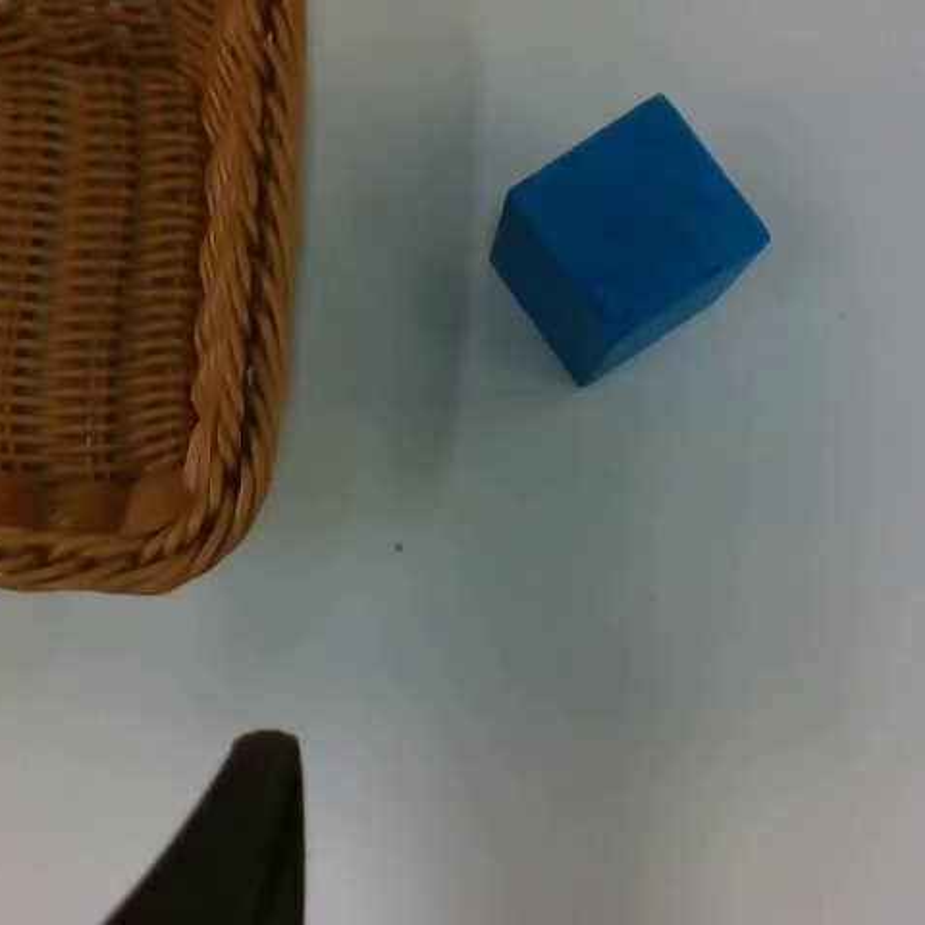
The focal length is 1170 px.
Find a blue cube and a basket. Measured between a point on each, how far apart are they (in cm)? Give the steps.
Blue cube: at (627, 236), depth ≈ 30.8 cm
Basket: at (232, 290), depth ≈ 29.3 cm
Offset across the image ≈ 10.3 cm
Depth offset = 30.8 - 29.3 = 1.5 cm
Straight-line distance = sqrt(offset across the image^2 + depth offset^2) = sqrt(10.3^2 + 1.5^2) = 10.4 cm
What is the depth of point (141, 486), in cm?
32.7
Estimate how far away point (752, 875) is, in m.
0.329
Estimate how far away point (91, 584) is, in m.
0.282
